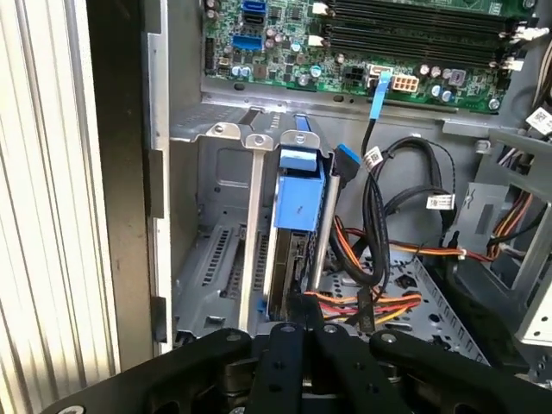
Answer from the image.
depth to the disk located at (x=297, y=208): 167 mm
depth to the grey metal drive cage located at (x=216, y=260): 275 mm
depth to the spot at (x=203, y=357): 98 mm
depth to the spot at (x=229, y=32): 265 mm
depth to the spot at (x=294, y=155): 154 mm
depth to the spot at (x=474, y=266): 289 mm
